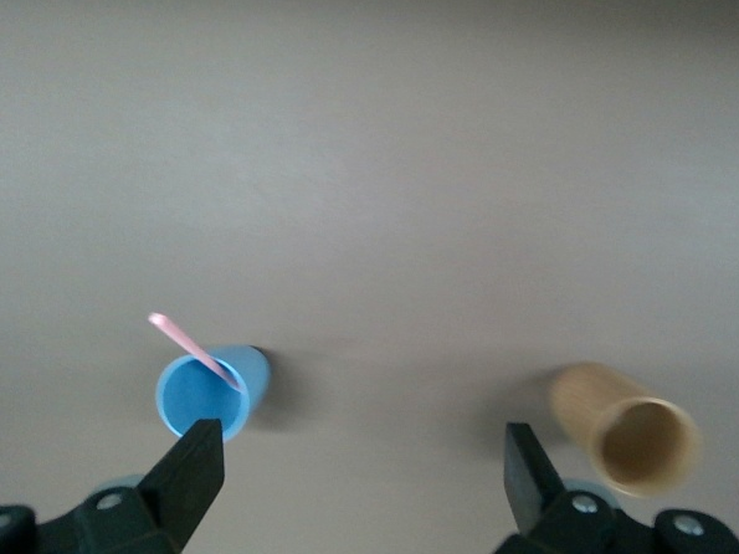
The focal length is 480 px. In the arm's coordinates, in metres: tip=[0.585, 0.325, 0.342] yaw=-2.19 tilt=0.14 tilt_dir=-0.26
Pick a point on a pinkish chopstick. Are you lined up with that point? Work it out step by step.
Pinkish chopstick: pixel (169, 329)
Spot straight below the gripper: (404, 319)
Offset right in the image ≈ -0.175 m
Offset up in the image ≈ 0.011 m (measured parallel to the ground, though from here the point appears below the landing spot)
Image right, in the arm's axes = (cos(yaw), sin(yaw)) = (cos(-2.19), sin(-2.19)) = (-0.580, -0.814)
Image up, in the arm's axes = (-sin(yaw), cos(yaw)) = (0.814, -0.580)
Move = offset right × image right + offset up × image up = -0.175 × (-0.580, -0.814) + 0.011 × (0.814, -0.580) = (0.110, 0.136) m
Target = tip + move = (0.585, 0.325) + (0.110, 0.136) = (0.695, 0.461) m
Distance to move = √(0.110² + 0.136²) = 0.175 m
Lined up (within 0.02 m)? 0.175 ≥ 0.02, so no
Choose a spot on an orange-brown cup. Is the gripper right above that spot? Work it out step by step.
Orange-brown cup: pixel (641, 441)
Spot straight below the gripper: (404, 319)
Offset right in the image ≈ 0.220 m
Offset up in the image ≈ -0.109 m
Image right, in the arm's axes = (cos(yaw), sin(yaw)) = (cos(-2.19), sin(-2.19)) = (-0.580, -0.814)
Image up, in the arm's axes = (-sin(yaw), cos(yaw)) = (0.814, -0.580)
Move = offset right × image right + offset up × image up = 0.220 × (-0.580, -0.814) + (-0.109) × (0.814, -0.580) = (-0.216, -0.116) m
Target = tip + move = (0.585, 0.325) + (-0.216, -0.116) = (0.369, 0.209) m
Distance to move = √((-0.216)² + (-0.116)²) = 0.245 m
Lined up (within 0.02 m)? 0.245 ≥ 0.02, so no
